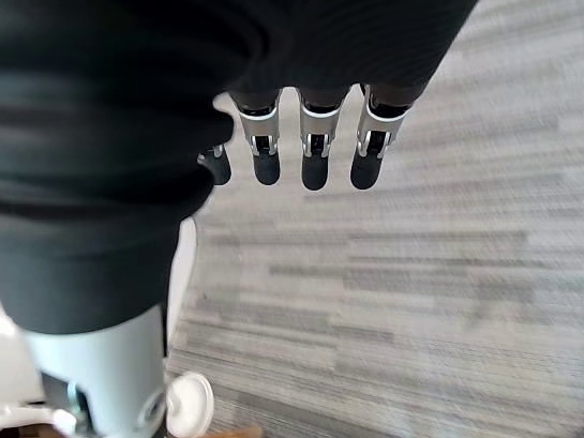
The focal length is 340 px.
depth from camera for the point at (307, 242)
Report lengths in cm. around 75.9cm
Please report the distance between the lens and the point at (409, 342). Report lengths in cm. around 58.9cm
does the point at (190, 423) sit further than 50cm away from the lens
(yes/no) yes
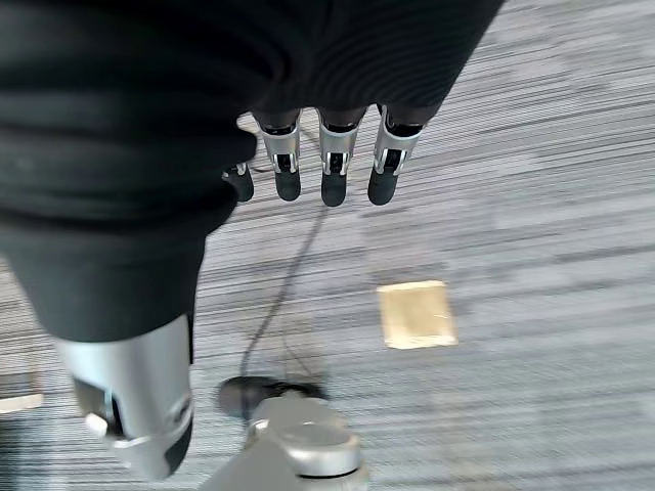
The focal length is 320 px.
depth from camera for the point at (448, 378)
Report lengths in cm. around 53.7cm
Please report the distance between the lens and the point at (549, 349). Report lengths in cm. around 52.6cm
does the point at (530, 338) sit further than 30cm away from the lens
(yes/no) yes
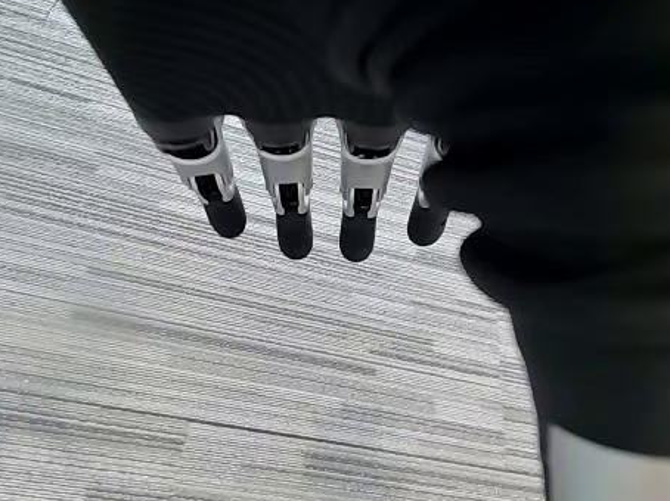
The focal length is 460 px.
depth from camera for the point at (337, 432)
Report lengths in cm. around 53.3cm
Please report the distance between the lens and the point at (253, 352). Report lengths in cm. around 55.9cm
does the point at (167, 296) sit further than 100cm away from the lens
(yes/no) no
